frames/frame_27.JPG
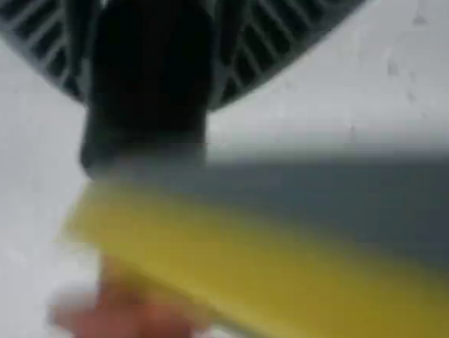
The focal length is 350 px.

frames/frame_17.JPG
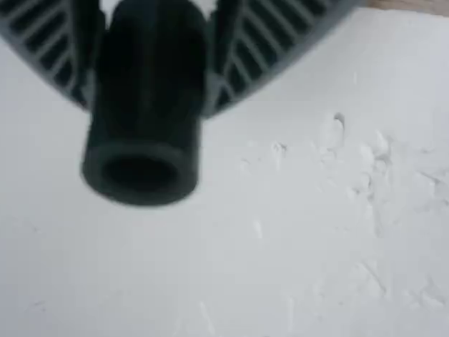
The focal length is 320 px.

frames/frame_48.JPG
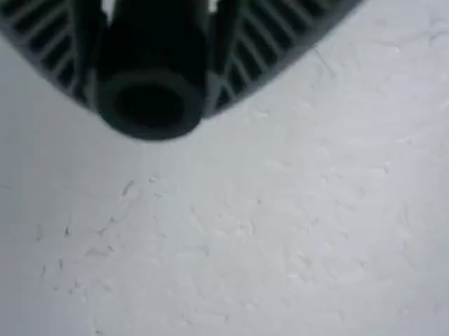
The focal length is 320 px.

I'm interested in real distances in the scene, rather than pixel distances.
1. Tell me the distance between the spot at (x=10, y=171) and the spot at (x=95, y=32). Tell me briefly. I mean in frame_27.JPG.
My estimate is 10.2 inches.
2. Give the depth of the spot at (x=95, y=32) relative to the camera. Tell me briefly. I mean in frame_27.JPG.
It's 3.2 inches away.
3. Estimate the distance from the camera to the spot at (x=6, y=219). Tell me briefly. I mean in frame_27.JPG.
Approximately 10.5 inches.
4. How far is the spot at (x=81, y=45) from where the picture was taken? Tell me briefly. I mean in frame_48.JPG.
Somewhere near 3.1 inches.
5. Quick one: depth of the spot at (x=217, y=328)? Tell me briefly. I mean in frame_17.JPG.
Roughly 9.4 inches.
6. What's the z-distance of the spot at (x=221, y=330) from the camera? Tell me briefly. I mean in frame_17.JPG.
Its depth is about 9.4 inches.
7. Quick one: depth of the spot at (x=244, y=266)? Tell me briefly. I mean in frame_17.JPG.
Close to 9.4 inches.
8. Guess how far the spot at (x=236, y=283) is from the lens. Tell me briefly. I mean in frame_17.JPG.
Maybe 9.4 inches.
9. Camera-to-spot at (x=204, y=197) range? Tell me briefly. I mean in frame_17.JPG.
9.1 inches or so.
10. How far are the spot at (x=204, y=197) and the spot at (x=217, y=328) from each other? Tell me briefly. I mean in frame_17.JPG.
Looks like 3.8 inches.
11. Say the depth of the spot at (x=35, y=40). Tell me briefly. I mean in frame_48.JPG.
I'd say 2.9 inches.
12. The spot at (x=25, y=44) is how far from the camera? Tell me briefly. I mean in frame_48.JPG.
About 2.8 inches from the camera.
